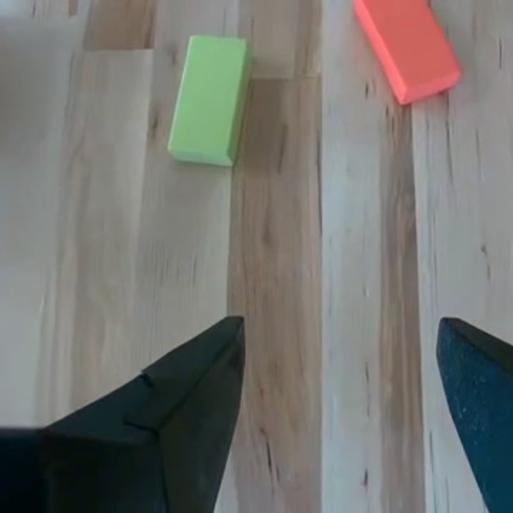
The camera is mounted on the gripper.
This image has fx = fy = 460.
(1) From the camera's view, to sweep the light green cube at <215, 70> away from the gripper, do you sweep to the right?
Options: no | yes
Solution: no
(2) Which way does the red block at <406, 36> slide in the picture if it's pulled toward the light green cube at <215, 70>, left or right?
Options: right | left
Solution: left
